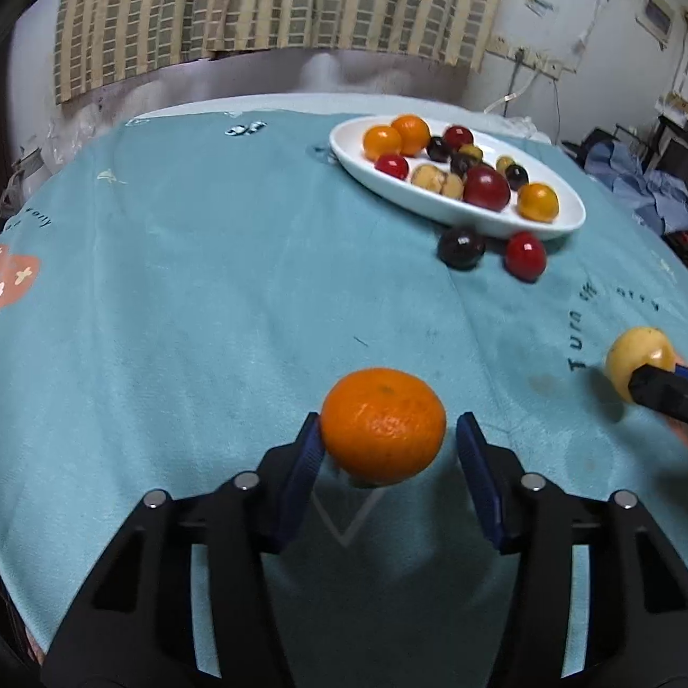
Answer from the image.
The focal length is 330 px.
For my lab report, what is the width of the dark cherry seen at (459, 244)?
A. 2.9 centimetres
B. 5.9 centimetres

A

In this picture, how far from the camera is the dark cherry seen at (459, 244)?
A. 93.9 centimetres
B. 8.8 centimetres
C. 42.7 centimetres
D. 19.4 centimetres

D

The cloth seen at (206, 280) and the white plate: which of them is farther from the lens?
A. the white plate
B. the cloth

A

